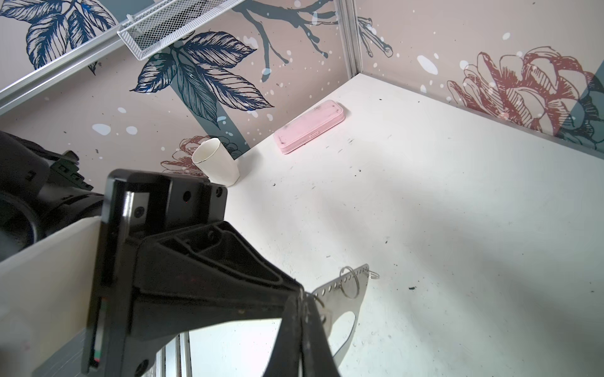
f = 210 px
lens-to-pixel <385, 351> distance: 28 centimeters.
pixel <490, 80> camera range: 43 centimeters.
greater camera distance (pixel <87, 304>, pixel <355, 182>): Pixel <355, 182>.
pixel <475, 342> z-depth: 26 centimeters.
depth to pixel <265, 90>: 68 centimeters.
pixel <67, 66> distance from viewpoint: 45 centimeters.
